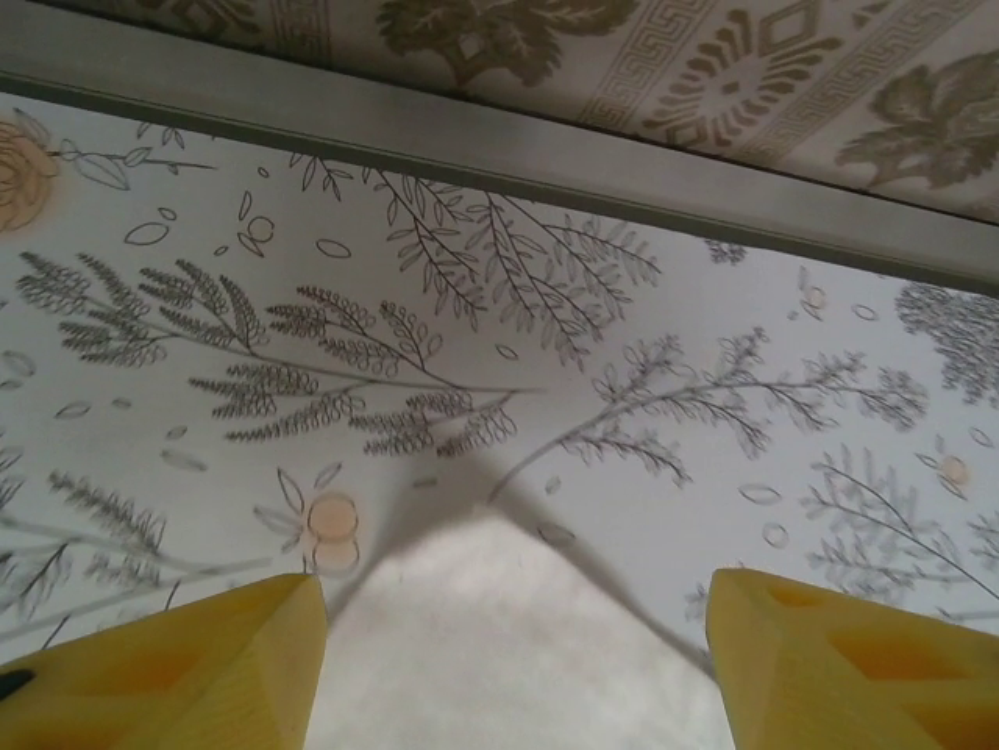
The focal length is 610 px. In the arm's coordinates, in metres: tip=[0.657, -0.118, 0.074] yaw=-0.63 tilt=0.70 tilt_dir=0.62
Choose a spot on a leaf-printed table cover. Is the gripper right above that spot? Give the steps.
Leaf-printed table cover: at (275, 358)
Where the gripper would land: (464, 569)
Error right in the image ~ -0.042 m
Error up in the image ~ 0.046 m
Image right, in the arm's axes = (cos(yaw), sin(yaw)) = (cos(-0.63), sin(-0.63)) = (0.808, -0.589)
Image up, in the arm's axes = (-sin(yaw), cos(yaw)) = (0.589, 0.808)
Move = error right * image right + error up * image up = -0.042 * (0.808, -0.589) + 0.046 * (0.589, 0.808) = (-0.007, 0.062) m
New position = tip + move = (0.657, -0.118) + (-0.007, 0.062) = (0.650, -0.056) m
Length of the move = sqrt((-0.007)**2 + 0.062**2) = 0.062 m
Lined up (within 0.02 m)? 0.062 >= 0.02, so no
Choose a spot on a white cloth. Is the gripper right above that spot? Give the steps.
White cloth: at (473, 641)
Where the gripper would land: (464, 569)
Error right in the image ~ 0.003 m
Error up in the image ~ -0.015 m
Image right, in the arm's axes = (cos(yaw), sin(yaw)) = (cos(-0.63), sin(-0.63)) = (0.808, -0.589)
Image up, in the arm's axes = (-sin(yaw), cos(yaw)) = (0.589, 0.808)
Move = error right * image right + error up * image up = 0.003 * (0.808, -0.589) + (-0.015) * (0.589, 0.808) = (-0.006, -0.014) m
New position = tip + move = (0.657, -0.118) + (-0.006, -0.014) = (0.651, -0.132) m
Length of the move = sqrt((-0.006)**2 + (-0.014)**2) = 0.015 m
Lined up (within 0.02 m)? 0.015 < 0.02, so yes
